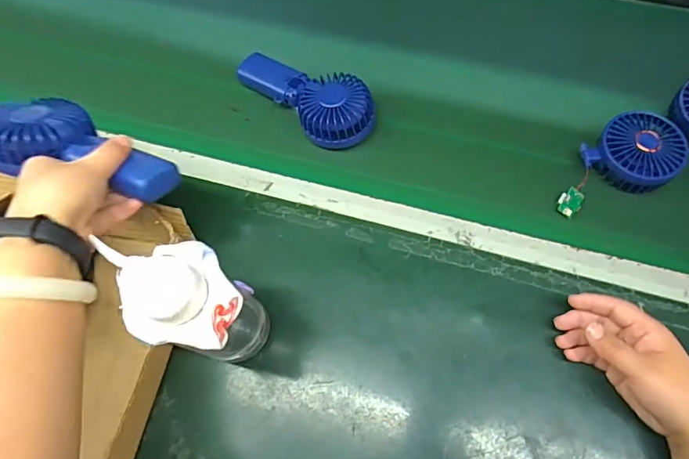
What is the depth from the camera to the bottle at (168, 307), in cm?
37.9
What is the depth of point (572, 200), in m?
0.492
